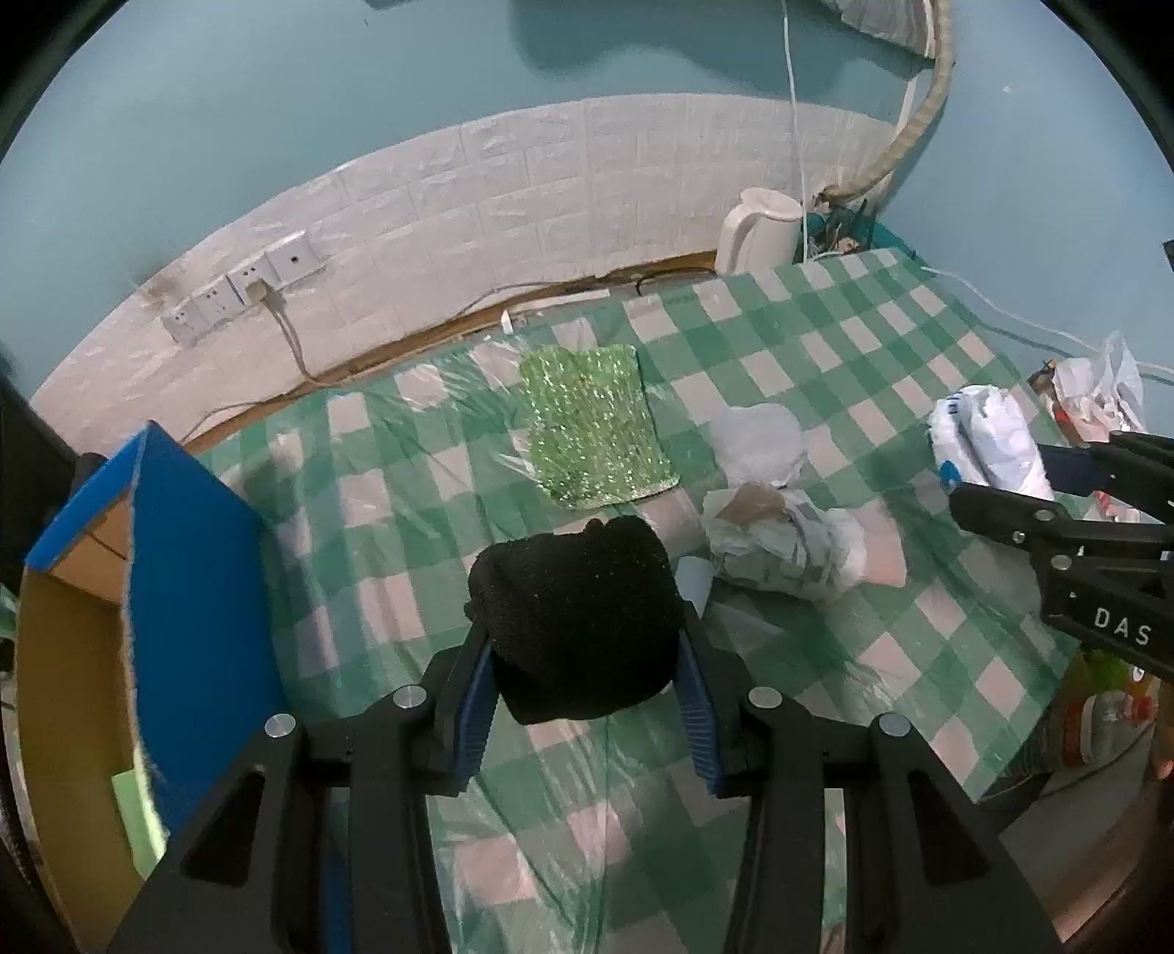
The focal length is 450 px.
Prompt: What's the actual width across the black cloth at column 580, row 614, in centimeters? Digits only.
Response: 4.6

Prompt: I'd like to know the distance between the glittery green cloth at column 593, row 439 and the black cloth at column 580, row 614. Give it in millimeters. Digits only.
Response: 167

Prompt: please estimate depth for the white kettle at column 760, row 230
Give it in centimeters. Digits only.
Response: 64.2

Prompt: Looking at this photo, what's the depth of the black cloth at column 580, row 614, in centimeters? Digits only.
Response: 9.9

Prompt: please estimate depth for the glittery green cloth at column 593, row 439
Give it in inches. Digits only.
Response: 10.0

